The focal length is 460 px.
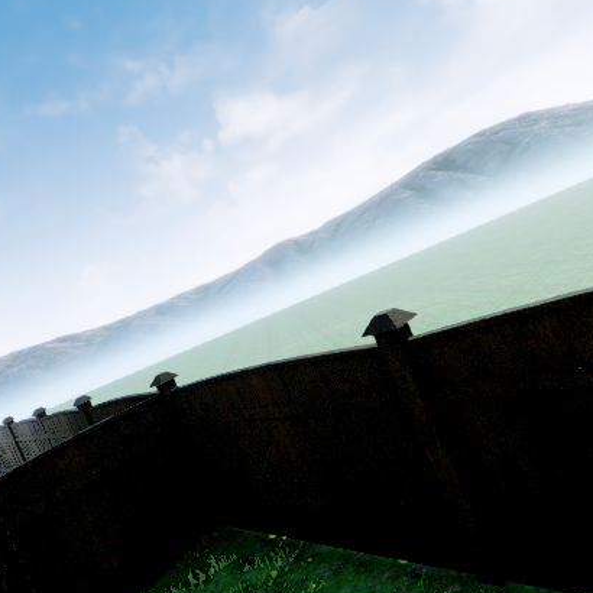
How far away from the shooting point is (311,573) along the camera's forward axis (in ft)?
15.1

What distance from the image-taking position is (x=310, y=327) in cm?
2555

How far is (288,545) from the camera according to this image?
520 cm

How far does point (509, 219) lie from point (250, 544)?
42413 millimetres

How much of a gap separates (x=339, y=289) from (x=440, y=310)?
2793 centimetres

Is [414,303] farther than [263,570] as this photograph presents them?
Yes

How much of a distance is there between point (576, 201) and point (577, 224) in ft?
41.1

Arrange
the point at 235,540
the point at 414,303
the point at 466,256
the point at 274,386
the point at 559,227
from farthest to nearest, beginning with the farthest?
the point at 466,256
the point at 559,227
the point at 414,303
the point at 235,540
the point at 274,386

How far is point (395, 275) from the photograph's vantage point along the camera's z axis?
1373 inches

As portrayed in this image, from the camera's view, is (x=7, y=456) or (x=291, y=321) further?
(x=291, y=321)

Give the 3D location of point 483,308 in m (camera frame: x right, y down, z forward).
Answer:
(5.12, 0.38, 13.69)

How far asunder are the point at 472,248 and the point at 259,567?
29837 mm

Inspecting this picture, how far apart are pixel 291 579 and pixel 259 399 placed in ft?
5.89

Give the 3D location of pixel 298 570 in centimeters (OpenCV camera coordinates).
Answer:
(0, 282, 471)

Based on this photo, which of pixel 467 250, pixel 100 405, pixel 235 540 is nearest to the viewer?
pixel 235 540

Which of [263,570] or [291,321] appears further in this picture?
[291,321]

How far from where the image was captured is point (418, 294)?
70.3ft

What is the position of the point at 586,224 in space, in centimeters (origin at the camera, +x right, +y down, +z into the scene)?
(1231, -302, 2184)

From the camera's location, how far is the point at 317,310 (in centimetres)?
3334

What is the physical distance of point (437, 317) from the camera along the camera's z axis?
14.8m

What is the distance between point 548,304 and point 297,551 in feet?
12.3

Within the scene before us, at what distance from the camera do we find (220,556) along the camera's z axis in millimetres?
5443

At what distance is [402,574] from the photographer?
416cm
